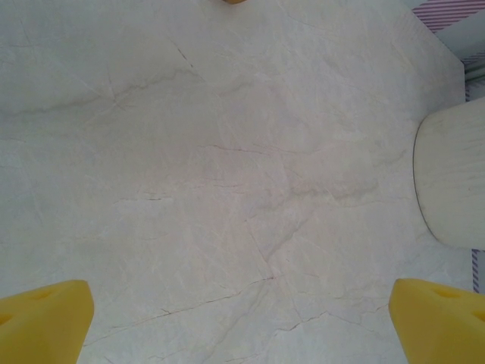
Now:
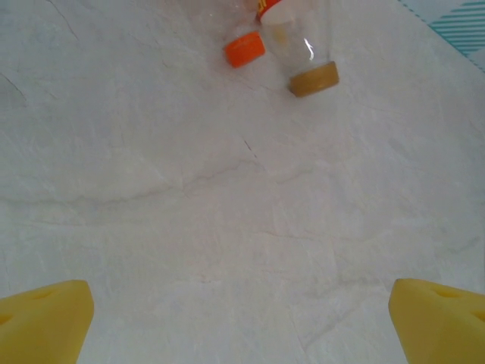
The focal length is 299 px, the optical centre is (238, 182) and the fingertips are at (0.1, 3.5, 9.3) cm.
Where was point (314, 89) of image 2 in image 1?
out of view
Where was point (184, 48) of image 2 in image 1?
out of view
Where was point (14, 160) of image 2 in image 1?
out of view
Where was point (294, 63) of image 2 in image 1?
out of view
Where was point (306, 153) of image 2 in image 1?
[245, 65]
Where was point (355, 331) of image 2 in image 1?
[311, 239]
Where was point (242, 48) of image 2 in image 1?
out of view
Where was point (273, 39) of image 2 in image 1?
out of view
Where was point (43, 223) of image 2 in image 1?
out of view
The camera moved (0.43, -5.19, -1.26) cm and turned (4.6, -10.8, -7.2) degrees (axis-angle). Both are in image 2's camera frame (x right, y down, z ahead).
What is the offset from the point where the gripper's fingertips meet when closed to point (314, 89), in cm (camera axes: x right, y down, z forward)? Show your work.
In image 1: out of view, so can't triangulate
Depth ≈ 24.9 cm
Right of the camera ≈ 6.4 cm
Down from the camera ≈ -7.9 cm
From the fingertips = (right, down, depth) - fingertips = (6.4, -7.9, 24.9) - (0.1, 3.5, 9.3) = (6.3, -11.4, 15.6) cm
Would closing now pinch that exact spot? no
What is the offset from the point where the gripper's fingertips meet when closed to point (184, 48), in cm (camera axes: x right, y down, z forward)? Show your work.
In image 1: out of view, so can't triangulate
Depth ≈ 23.8 cm
Right of the camera = (x - centre x) * depth / focal length = (184 - 238) * 23.8 / 299 = -4.3 cm
Down from the camera = (y - centre y) * depth / focal length = (48 - 182) * 23.8 / 299 = -10.7 cm
From the fingertips = (right, down, depth) - fingertips = (-4.3, -10.7, 23.8) - (0.1, 3.5, 9.3) = (-4.4, -14.2, 14.5) cm
Would closing now pinch that exact spot? no
